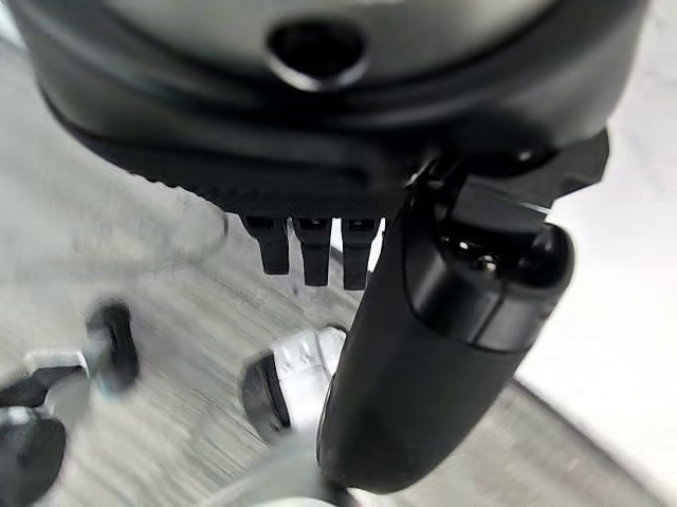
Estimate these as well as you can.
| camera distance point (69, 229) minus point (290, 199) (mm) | 593 |
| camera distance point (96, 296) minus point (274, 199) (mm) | 573 |
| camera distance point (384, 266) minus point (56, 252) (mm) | -592 |
